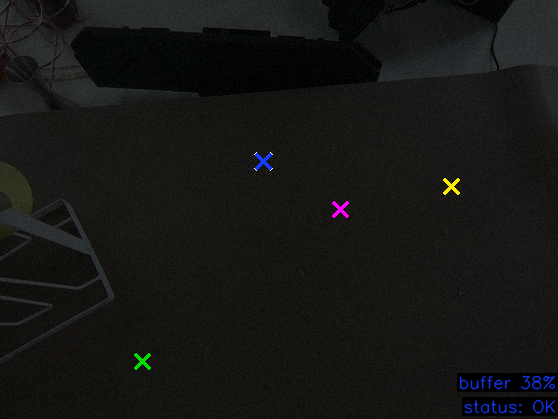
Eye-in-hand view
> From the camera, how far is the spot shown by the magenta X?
477 millimetres
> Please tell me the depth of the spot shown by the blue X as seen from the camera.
492 millimetres
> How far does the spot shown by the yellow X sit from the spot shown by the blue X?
227 millimetres
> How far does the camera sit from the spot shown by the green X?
430 millimetres
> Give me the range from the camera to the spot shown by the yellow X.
487 millimetres
